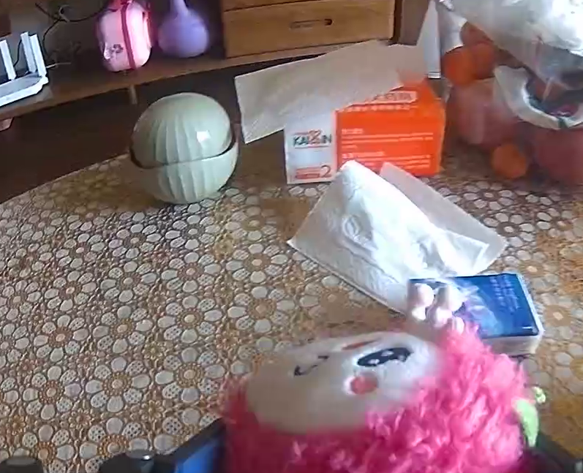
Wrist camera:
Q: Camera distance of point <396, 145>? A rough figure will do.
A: 43cm.
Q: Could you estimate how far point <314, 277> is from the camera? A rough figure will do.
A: 38cm.
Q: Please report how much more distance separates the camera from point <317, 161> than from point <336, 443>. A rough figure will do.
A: 33cm.
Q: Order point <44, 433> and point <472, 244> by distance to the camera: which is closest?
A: Point <44, 433>.
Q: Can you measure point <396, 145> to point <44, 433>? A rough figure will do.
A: 33cm.
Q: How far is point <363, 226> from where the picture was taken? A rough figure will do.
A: 39cm.
